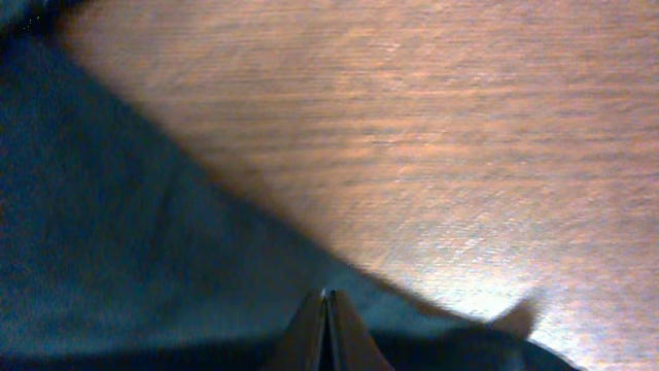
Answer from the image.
In this picture, how far from the camera is the fabric at (273, 273)?
I'd estimate 11.5 centimeters.

How far off is the shirt at (123, 227) from the fabric at (273, 273)?
Estimated: 5.6 centimeters.

What's the camera depth reading for the surface at (299, 235)?
Roughly 11.7 centimeters.

how far away is the surface at (423, 170) from the surface at (177, 17)
Around 10.3 centimeters, point to point.

Say the depth of the shirt at (123, 227).
I'd estimate 11.7 centimeters.

what is distance of the surface at (218, 86) to the camera
11.9 centimeters.

depth of the surface at (450, 33)
That's 11.5 centimeters.

Let me check the distance from the surface at (166, 156) to the surface at (218, 86).
~3.1 centimeters

